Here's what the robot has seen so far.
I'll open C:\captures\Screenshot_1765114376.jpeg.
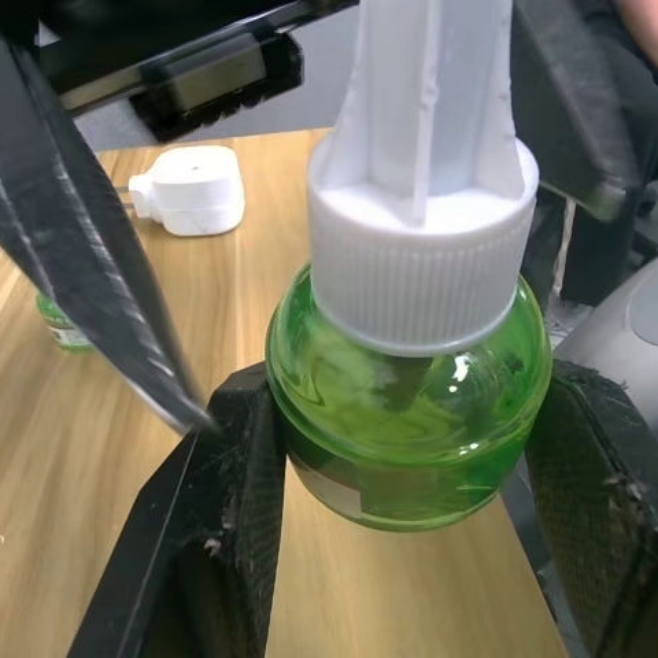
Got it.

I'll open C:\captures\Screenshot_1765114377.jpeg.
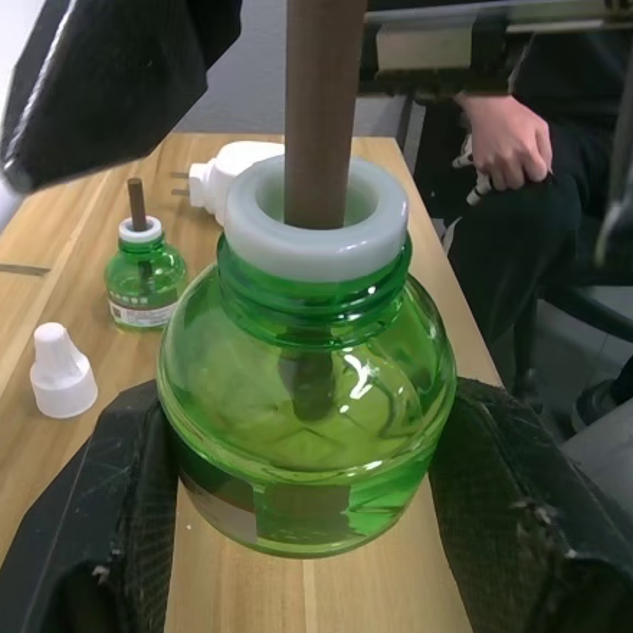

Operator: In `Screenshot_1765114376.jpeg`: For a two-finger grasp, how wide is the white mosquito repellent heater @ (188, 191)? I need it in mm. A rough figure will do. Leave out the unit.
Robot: 76
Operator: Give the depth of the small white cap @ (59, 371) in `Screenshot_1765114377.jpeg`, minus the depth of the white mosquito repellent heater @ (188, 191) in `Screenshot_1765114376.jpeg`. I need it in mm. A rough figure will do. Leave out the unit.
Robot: -106
